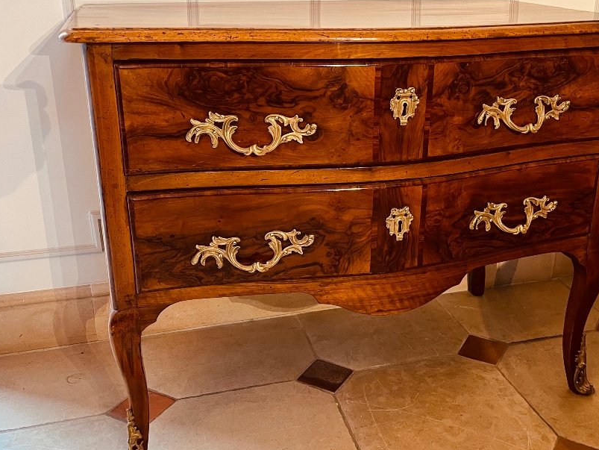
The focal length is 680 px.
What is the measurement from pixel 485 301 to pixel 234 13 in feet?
3.79

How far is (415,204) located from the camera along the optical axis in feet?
3.99

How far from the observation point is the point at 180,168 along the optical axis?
113 centimetres

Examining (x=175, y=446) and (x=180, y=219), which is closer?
(x=180, y=219)

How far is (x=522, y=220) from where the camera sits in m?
1.31

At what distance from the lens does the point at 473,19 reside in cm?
123

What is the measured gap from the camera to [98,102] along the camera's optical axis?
107cm

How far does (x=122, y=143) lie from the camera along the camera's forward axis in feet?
3.61

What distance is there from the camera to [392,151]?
1.16 m

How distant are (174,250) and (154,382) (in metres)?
0.61

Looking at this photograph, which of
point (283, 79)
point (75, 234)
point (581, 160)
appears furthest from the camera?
point (75, 234)

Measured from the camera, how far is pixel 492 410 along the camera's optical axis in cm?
154

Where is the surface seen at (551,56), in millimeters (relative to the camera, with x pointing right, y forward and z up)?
(458, 1198, 306)

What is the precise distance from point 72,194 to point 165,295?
0.61m

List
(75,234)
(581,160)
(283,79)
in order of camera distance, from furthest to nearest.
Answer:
(75,234), (581,160), (283,79)

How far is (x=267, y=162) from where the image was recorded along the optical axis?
1.14 m

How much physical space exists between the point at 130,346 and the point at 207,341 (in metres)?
0.56

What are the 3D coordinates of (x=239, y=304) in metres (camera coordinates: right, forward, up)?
(-0.16, 1.91, -0.22)

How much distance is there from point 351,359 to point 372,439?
305 mm

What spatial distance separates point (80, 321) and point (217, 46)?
3.34 ft

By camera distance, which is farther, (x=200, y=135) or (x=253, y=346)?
(x=253, y=346)

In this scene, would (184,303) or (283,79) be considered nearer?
(283,79)

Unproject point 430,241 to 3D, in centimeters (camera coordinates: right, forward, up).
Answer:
(24, 126, -3)
